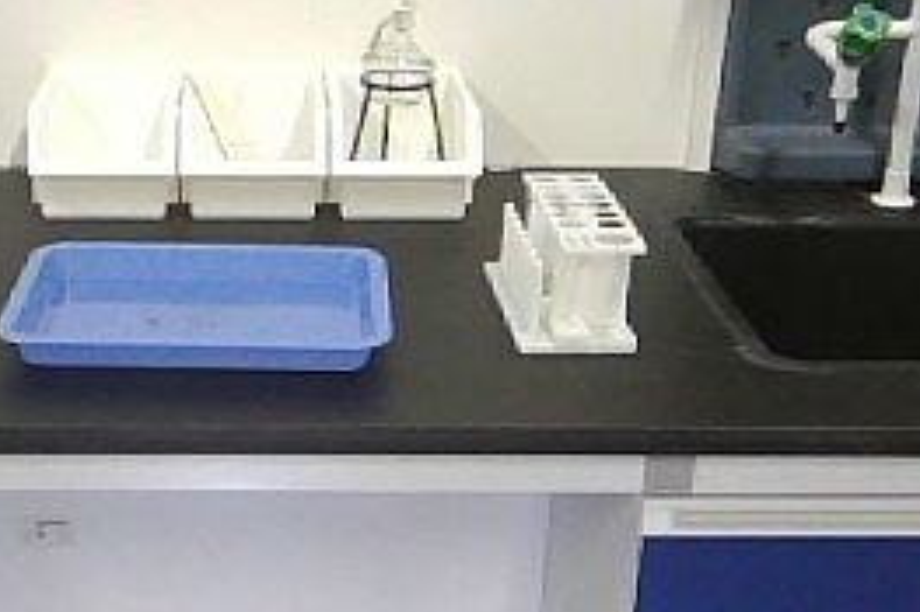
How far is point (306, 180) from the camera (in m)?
1.774
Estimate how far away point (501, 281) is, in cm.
155.0
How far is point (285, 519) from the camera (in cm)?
175.6
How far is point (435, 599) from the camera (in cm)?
179.2
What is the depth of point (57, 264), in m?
1.621
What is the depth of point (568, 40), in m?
1.921
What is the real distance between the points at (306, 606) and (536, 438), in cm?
54.0
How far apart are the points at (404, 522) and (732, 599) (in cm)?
43.0
